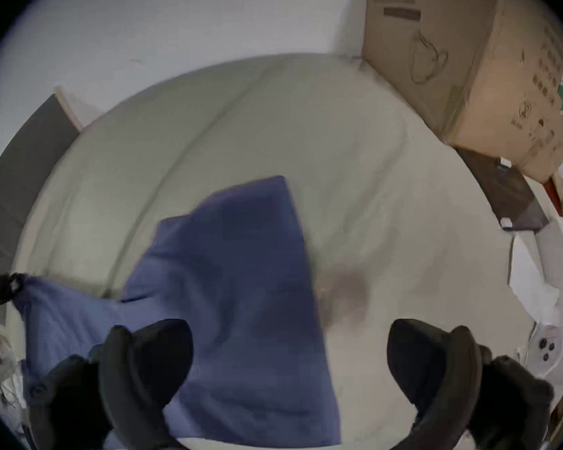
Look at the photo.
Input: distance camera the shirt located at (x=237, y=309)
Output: That's 13.3 cm.
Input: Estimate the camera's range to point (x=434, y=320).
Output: Somewhere near 11.1 cm.
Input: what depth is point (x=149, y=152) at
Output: 25.9 cm or so.
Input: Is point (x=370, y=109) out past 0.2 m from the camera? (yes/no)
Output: yes
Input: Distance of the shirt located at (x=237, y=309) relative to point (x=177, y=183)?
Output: It's about 16.2 cm.
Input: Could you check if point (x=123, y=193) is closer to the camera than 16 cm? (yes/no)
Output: no
